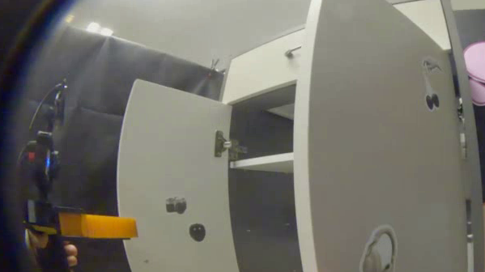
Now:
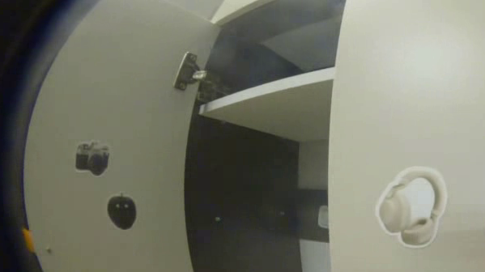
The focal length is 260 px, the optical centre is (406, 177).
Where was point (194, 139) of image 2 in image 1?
[232, 183]
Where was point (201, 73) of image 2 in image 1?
[228, 143]
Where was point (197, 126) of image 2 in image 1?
[232, 175]
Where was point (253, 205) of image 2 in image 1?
[270, 220]
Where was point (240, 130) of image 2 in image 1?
[257, 174]
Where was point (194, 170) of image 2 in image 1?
[234, 203]
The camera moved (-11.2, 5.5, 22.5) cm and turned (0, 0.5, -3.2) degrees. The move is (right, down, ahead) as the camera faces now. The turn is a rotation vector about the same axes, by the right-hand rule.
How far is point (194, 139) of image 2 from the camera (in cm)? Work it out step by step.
In image 1: (232, 183)
Lens distortion: too large to triangulate
Depth by eye ≈ 25.9 cm
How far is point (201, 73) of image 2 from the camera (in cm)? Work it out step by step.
In image 1: (228, 143)
Lens distortion: too large to triangulate
Depth by eye ≈ 24.5 cm
